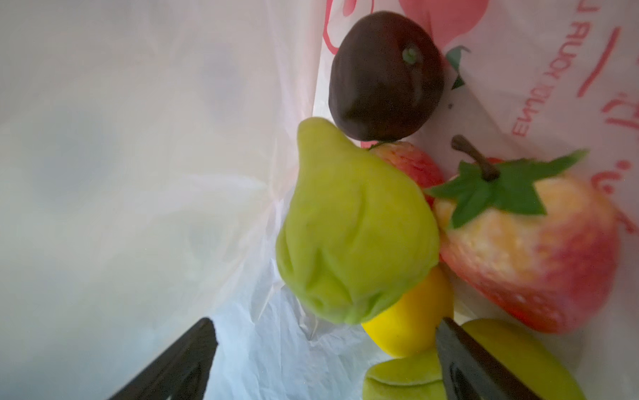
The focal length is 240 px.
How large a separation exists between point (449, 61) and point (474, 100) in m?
0.025

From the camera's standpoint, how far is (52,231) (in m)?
0.347

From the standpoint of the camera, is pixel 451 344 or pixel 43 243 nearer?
pixel 451 344

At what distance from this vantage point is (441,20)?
12.0cm

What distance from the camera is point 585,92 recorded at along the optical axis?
8.0 centimetres

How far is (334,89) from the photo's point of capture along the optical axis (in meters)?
0.135

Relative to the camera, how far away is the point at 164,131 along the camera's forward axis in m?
0.339

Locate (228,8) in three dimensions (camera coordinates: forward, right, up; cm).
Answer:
(29.3, -11.2, 22.2)

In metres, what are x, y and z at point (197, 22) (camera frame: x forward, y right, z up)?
(0.290, -0.148, 0.203)

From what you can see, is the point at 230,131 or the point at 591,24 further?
the point at 230,131

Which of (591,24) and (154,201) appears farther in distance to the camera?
(154,201)

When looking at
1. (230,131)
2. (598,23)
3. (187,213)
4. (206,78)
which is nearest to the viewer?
(598,23)

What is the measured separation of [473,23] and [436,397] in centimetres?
16.3

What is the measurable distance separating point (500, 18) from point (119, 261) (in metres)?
0.542

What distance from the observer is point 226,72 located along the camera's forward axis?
32.8cm

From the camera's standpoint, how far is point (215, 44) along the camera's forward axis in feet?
1.010

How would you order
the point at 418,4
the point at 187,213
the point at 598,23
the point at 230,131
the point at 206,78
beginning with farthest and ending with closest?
the point at 187,213
the point at 230,131
the point at 206,78
the point at 418,4
the point at 598,23

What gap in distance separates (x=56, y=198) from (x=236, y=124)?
0.252m

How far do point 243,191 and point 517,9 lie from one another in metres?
0.413

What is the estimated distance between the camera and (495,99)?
105 mm

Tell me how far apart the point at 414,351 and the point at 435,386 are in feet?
0.063

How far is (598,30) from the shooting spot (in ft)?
0.236

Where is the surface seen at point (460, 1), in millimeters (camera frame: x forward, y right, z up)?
(110, 67, 88)
